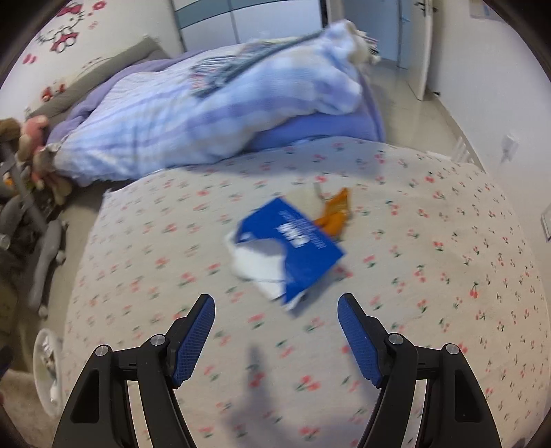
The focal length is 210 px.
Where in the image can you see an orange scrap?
(336, 214)

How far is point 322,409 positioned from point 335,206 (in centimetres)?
18.0

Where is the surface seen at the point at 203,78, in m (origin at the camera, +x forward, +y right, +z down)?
(0.239, -0.114, -0.253)

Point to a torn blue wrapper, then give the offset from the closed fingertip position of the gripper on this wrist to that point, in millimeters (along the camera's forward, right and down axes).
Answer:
[293,241], offset (47, 12, -37)

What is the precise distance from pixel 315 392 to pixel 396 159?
27.3 cm

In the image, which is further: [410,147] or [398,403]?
[410,147]

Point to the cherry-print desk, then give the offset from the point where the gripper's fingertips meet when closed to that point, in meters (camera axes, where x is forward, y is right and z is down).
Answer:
(448, 276), offset (0.033, 0.172, -0.003)

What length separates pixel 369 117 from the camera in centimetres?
23.1

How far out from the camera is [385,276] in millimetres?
174

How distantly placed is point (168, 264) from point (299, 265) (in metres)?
0.140

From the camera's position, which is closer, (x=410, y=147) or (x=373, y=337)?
(x=373, y=337)

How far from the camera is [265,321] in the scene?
166 millimetres

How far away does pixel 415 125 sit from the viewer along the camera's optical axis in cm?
93.1

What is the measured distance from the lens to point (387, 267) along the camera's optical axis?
177 millimetres

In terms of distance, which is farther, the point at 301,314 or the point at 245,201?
the point at 245,201

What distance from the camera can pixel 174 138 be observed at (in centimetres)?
25.4

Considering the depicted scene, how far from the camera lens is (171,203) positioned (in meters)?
0.256

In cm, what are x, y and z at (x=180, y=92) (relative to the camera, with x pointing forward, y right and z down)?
(27.1, -16.7, -26.0)

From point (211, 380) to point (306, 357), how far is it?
3.16 inches

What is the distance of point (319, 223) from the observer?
0.191m
